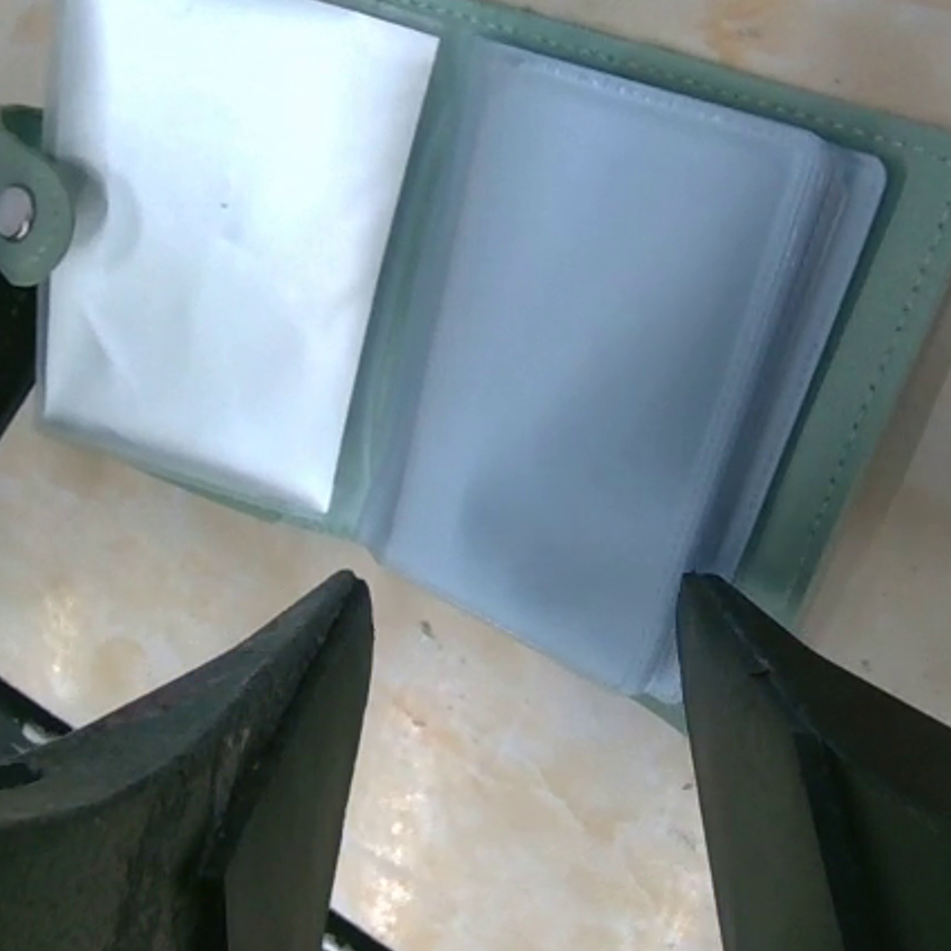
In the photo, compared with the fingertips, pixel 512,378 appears higher.
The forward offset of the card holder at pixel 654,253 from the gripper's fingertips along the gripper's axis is 1.4 in.
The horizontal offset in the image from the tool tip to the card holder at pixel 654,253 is 0.8 in right.
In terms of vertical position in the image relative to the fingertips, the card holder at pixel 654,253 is further up.
